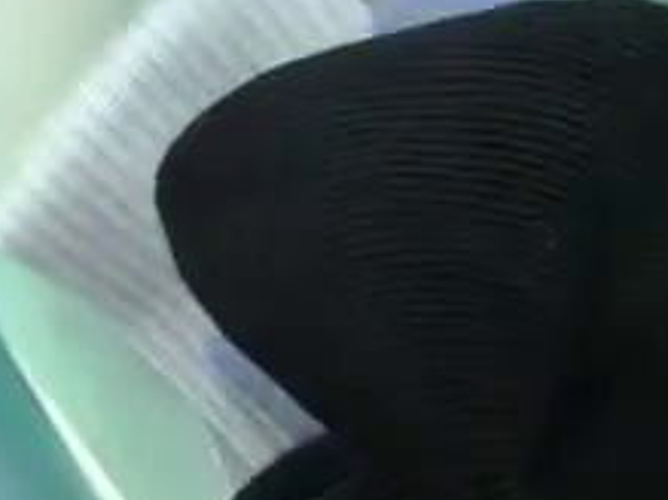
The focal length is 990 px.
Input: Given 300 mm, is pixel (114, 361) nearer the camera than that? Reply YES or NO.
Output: YES
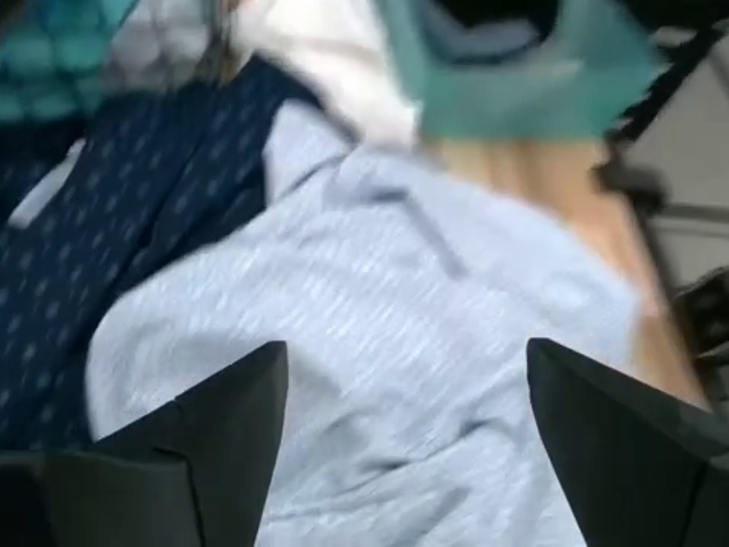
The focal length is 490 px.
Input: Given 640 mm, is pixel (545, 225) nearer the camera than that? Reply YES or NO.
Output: YES
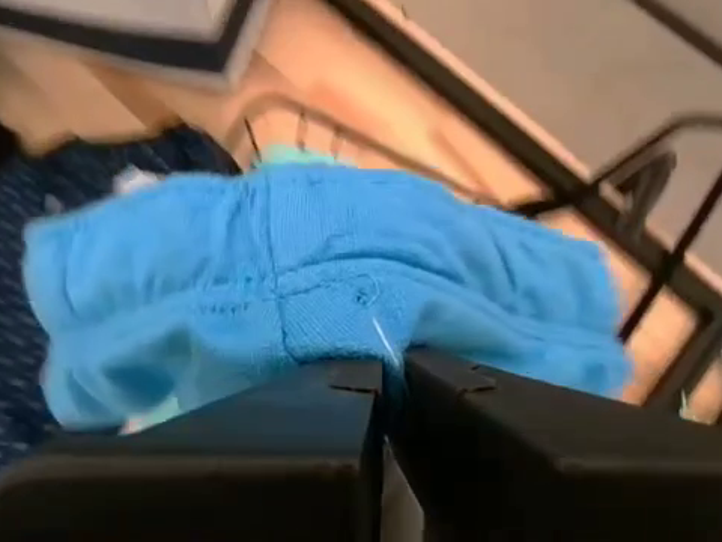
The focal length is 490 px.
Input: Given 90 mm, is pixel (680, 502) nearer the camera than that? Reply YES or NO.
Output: YES
